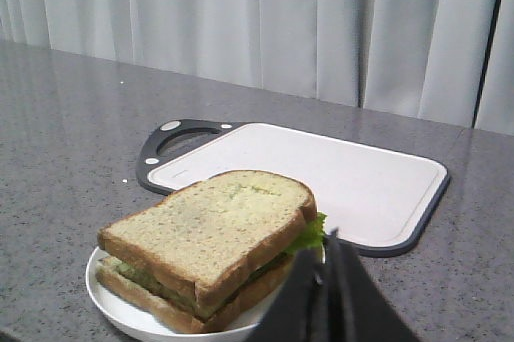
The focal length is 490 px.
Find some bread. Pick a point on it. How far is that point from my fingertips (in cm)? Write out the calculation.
Where the fingertips would meet: at (329, 285), depth ~ 11.7 cm
Bread: at (198, 242), depth ~ 34.1 cm
Ahead = object depth - fingertip depth = 34.1 - 11.7 = 22.4 cm
Right of the fingertips ~ -8.5 cm
Down from the fingertips ~ 3.2 cm
Straight-line distance = sqrt(ahead**2 + right**2 + down**2) = sqrt(22.4**2 + (-8.5)**2 + 3.2**2) = 24.2 cm
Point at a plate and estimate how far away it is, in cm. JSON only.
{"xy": [136, 322], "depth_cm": 34.8}
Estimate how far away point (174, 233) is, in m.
0.35
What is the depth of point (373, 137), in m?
0.73
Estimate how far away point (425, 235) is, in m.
0.48
